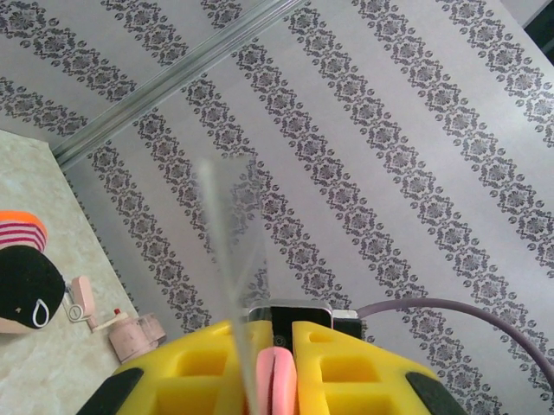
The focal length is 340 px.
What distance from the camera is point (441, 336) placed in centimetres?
64.8

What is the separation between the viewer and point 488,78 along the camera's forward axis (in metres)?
0.658

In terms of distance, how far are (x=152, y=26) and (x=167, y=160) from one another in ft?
0.872

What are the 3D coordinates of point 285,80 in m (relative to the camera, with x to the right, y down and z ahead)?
(0.030, -0.276, 0.724)

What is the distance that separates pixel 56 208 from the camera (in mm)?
642

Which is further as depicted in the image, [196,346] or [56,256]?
[56,256]

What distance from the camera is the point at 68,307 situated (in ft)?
1.723

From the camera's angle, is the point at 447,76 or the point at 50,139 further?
the point at 50,139

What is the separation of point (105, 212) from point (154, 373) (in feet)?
2.612

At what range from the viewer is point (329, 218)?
694mm

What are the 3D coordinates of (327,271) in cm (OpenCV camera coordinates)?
(11.4, 12.4, 68.9)

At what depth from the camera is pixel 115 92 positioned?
71.6cm

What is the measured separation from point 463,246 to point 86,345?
684 mm

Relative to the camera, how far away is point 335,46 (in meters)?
0.710

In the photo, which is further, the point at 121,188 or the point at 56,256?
the point at 121,188

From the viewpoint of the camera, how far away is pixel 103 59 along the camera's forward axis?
62.2cm

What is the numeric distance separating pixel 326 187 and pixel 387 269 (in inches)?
7.97

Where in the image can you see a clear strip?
(227, 252)
